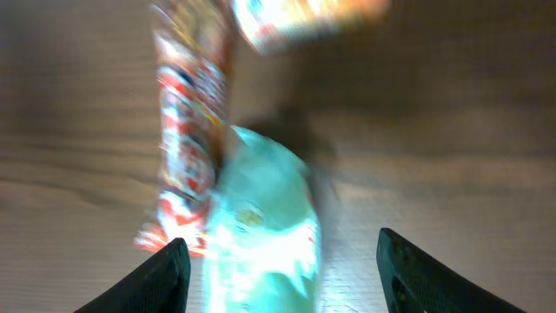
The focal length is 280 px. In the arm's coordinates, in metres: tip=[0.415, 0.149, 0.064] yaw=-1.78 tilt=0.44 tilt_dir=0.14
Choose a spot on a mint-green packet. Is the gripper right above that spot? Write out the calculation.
Mint-green packet: at (261, 222)
Spot straight below the gripper: (289, 227)
Gap right in the image ≈ -0.013 m
Gap up in the image ≈ 0.002 m
Image right, in the arm's axes = (cos(yaw), sin(yaw)) = (cos(-1.78), sin(-1.78)) = (-0.208, -0.978)
Image up, in the arm's axes = (-sin(yaw), cos(yaw)) = (0.978, -0.208)
Move = gap right × image right + gap up × image up = -0.013 × (-0.208, -0.978) + 0.002 × (0.978, -0.208) = (0.005, 0.012) m
Target = tip + move = (0.415, 0.149) + (0.005, 0.012) = (0.420, 0.161) m
Distance to move = √(0.005² + 0.012²) = 0.013 m
Lined up (within 0.02 m)? 0.013 < 0.02, so yes
